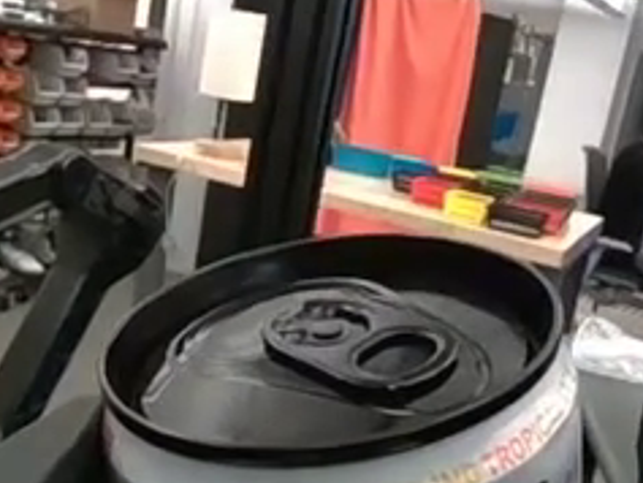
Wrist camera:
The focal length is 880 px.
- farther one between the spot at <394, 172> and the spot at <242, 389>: The spot at <394, 172>.
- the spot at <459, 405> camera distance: 8.9 centimeters.
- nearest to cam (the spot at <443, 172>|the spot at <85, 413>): The spot at <85, 413>.
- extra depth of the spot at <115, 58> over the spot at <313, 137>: 343.7 centimeters.
